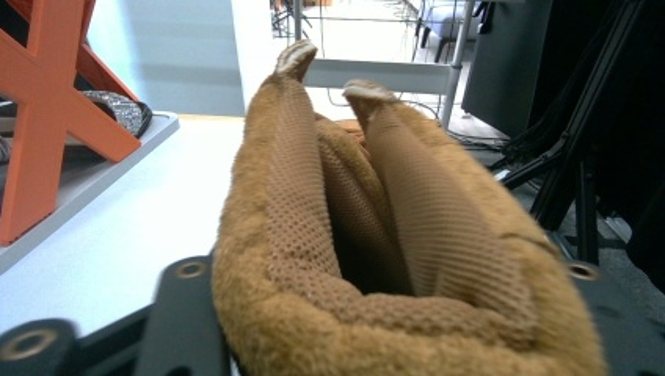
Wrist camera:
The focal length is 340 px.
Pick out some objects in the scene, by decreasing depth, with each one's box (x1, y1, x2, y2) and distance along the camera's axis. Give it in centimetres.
- white metal frame: [293, 0, 475, 130]; 169.6 cm
- black tripod stand: [502, 0, 665, 263]; 84.6 cm
- orange shoe rack: [0, 0, 140, 246]; 22.6 cm

